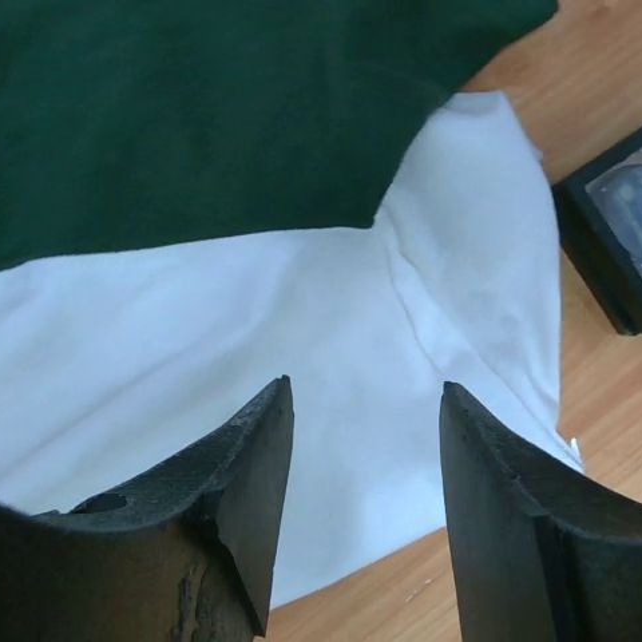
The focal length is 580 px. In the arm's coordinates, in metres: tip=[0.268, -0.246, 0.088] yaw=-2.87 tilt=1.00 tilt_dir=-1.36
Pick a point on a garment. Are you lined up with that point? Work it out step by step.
Garment: pixel (195, 335)
Going straight down, the gripper lands at: (347, 392)
Offset right in the image ≈ -0.051 m
Offset up in the image ≈ 0.018 m
Image right, in the arm's axes = (cos(yaw), sin(yaw)) = (cos(-2.87), sin(-2.87)) = (-0.963, -0.268)
Image up, in the arm's axes = (-sin(yaw), cos(yaw)) = (0.268, -0.963)
Move = offset right × image right + offset up × image up = -0.051 × (-0.963, -0.268) + 0.018 × (0.268, -0.963) = (0.054, -0.004) m
Target = tip + move = (0.268, -0.246) + (0.054, -0.004) = (0.322, -0.250) m
Distance to move = √(0.054² + (-0.004)²) = 0.054 m
Lined up (within 0.02 m)? 0.054 ≥ 0.02, so no
